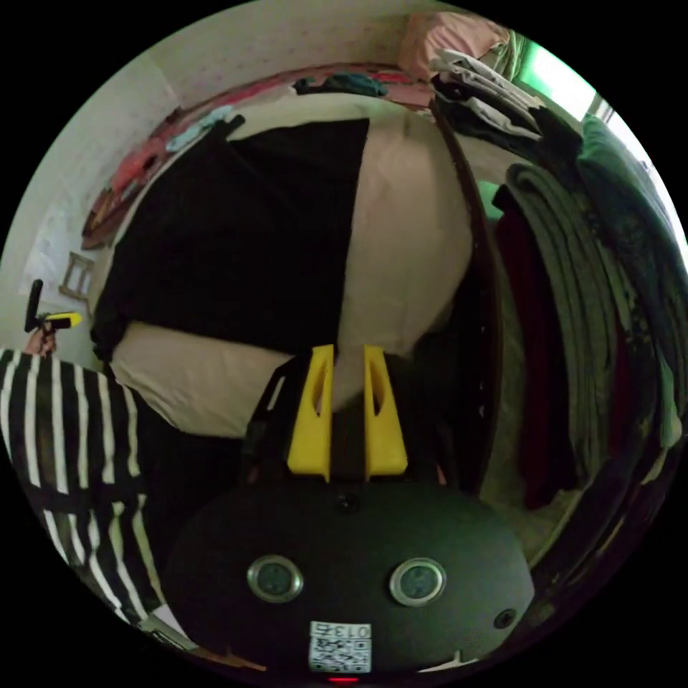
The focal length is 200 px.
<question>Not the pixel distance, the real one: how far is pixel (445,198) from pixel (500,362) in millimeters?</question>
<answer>Around 310 millimeters.</answer>
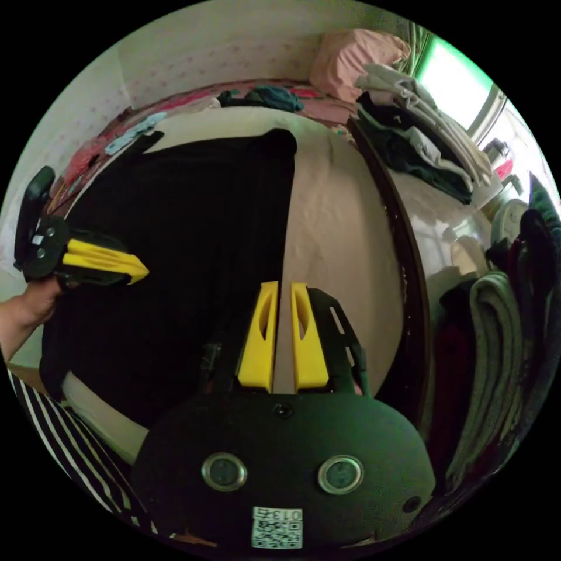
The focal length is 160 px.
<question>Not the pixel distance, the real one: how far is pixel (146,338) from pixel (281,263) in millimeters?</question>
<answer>Around 242 millimeters.</answer>
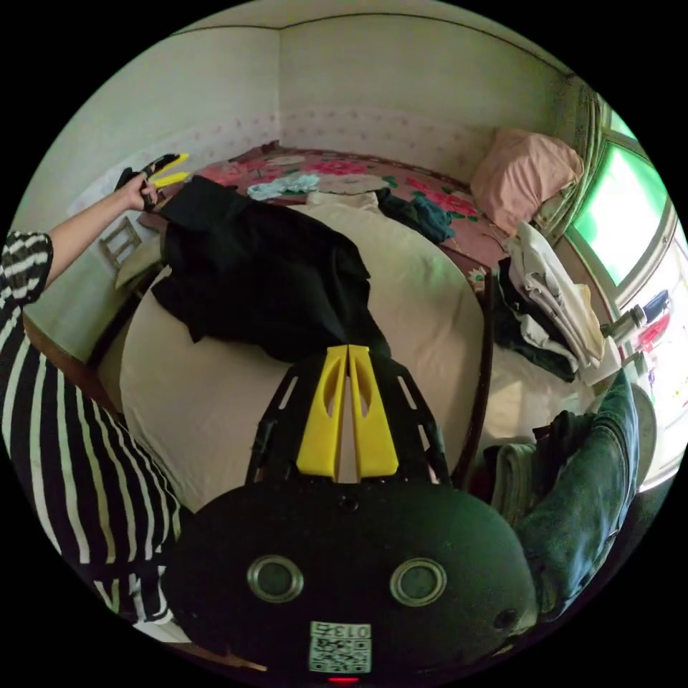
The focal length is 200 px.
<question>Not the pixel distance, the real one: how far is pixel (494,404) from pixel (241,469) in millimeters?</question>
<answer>Around 585 millimeters.</answer>
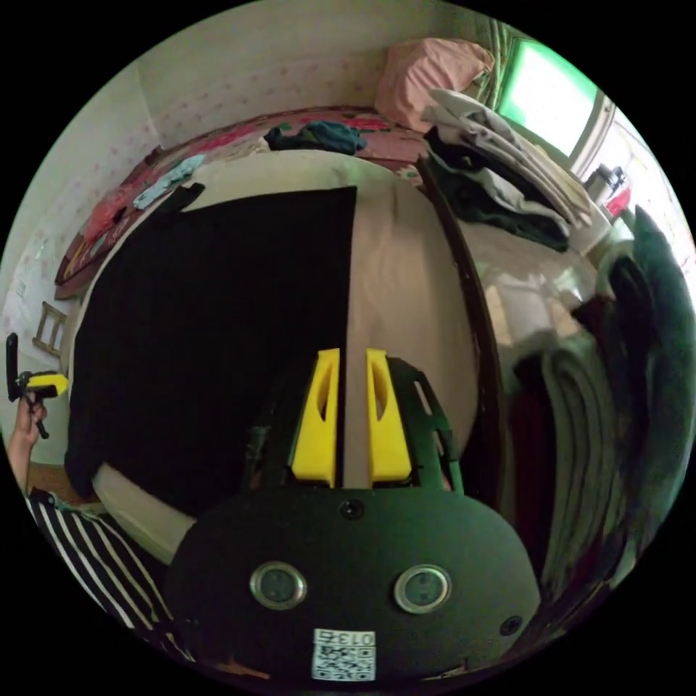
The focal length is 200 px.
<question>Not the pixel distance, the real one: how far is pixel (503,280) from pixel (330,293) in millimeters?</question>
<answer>Around 283 millimeters.</answer>
